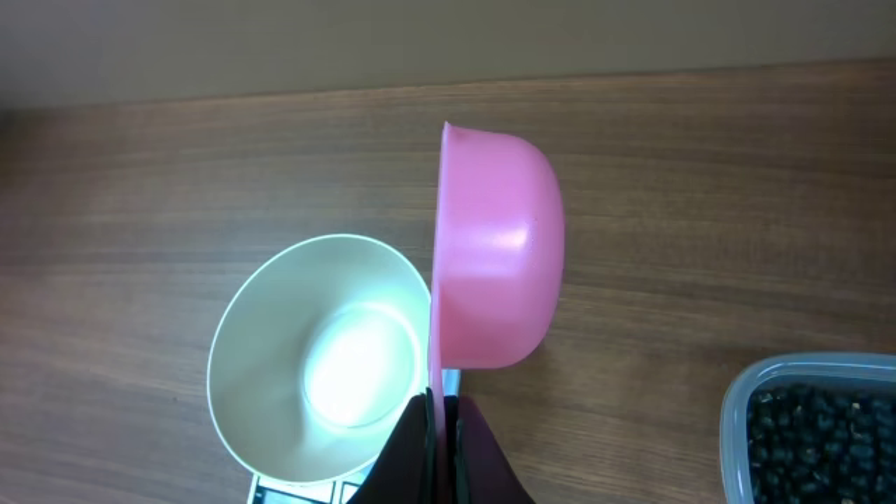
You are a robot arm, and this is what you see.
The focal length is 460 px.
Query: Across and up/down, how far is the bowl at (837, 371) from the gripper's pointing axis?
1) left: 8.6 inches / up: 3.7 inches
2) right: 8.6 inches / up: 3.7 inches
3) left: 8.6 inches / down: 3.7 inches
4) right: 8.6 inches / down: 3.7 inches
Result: 4
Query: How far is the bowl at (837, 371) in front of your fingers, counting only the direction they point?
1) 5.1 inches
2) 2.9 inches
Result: 1
